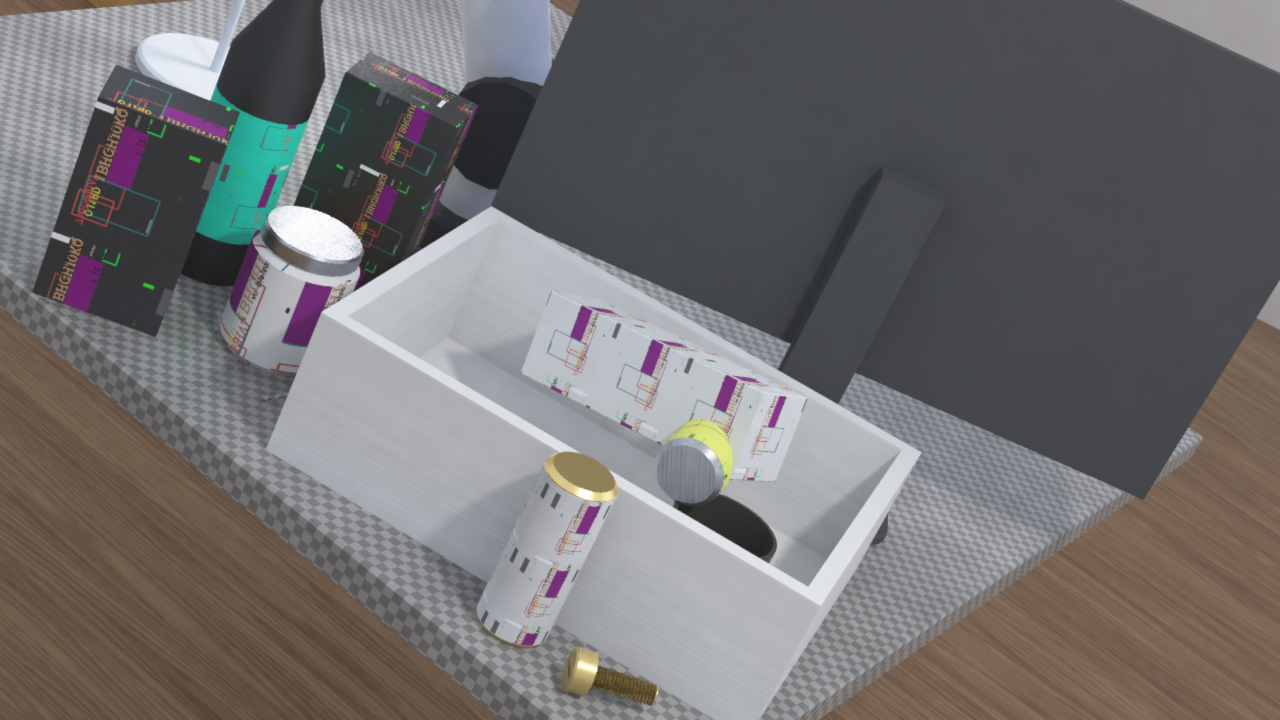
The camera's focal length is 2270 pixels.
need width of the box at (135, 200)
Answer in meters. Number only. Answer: 0.10
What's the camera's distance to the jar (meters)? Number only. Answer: 1.68
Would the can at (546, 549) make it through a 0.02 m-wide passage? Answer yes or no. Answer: No
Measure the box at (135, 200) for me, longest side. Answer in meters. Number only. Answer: 0.18
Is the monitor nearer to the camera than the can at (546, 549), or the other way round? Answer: can
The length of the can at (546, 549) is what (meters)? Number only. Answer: 0.14
